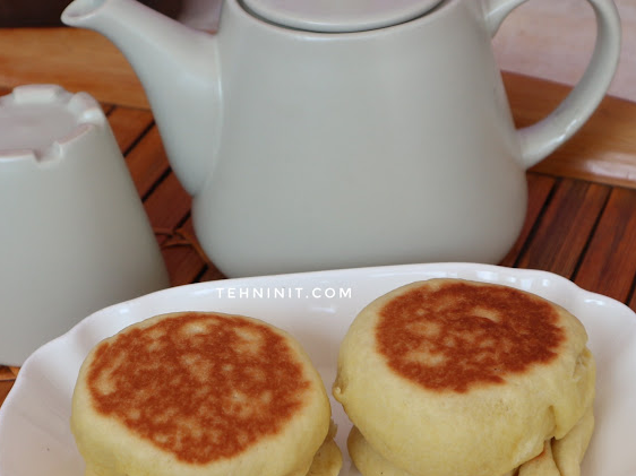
[INFO] viewer distance to the pan-fried pastry at (200, 414) (mm): 465
[INFO] lens-to-teapot spout distance (mm): 552
[INFO] straight-line distance the teapot spout at (163, 74) to the pan-fried pastry at (200, 414) (mm): 151
